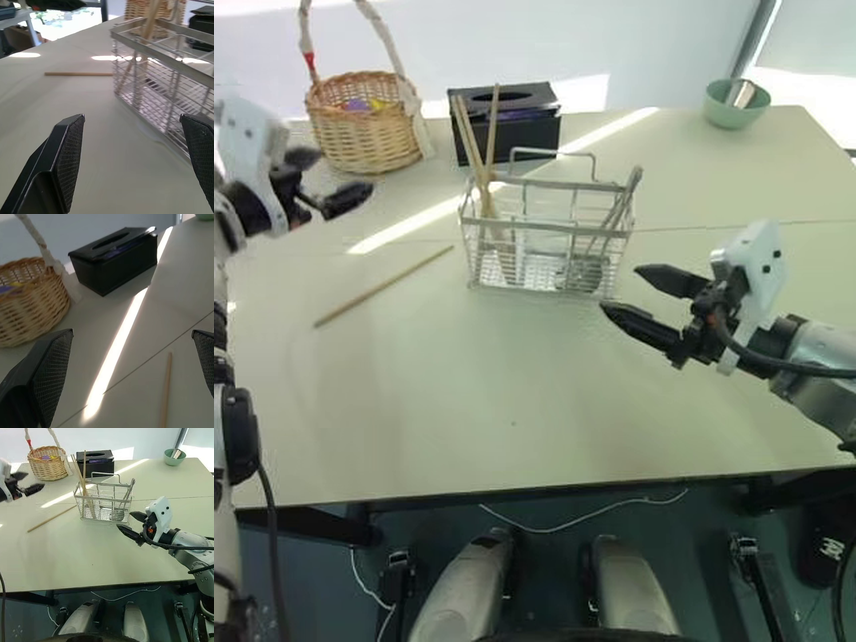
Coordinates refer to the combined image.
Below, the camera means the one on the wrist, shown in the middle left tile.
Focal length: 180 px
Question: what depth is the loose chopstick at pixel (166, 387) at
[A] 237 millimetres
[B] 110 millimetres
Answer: A

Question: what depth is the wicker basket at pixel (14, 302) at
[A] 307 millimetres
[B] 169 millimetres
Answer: A

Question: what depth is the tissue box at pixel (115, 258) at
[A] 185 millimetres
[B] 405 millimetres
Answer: B

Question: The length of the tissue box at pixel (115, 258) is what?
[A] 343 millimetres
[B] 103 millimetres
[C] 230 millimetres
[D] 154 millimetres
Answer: C

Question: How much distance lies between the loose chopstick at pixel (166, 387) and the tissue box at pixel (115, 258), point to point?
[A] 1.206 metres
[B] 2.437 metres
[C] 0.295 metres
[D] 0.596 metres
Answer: C

